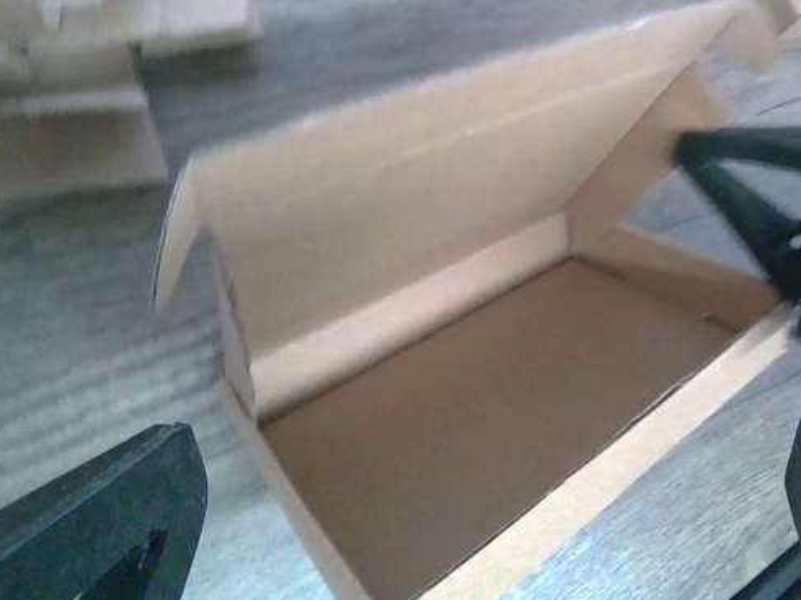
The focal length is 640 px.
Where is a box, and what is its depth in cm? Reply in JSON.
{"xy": [465, 354], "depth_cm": 28.9}
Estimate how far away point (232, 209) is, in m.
0.164
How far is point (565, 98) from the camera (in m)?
0.223
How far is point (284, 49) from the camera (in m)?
0.339
